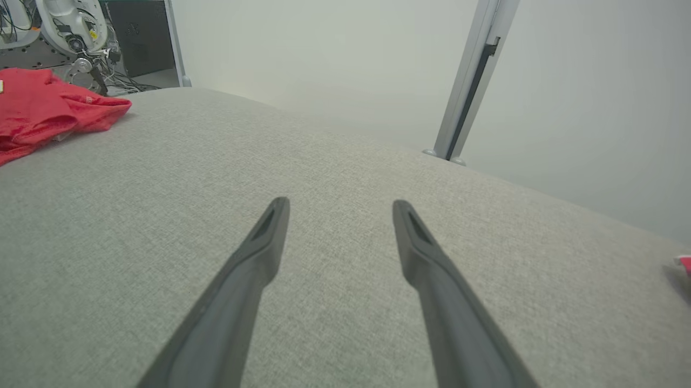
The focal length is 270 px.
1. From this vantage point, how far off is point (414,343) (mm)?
139
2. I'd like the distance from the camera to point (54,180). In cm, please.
23.0
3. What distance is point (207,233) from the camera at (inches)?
7.5
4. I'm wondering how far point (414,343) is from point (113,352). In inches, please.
6.2
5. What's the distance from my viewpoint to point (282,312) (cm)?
14.8
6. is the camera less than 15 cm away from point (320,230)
no
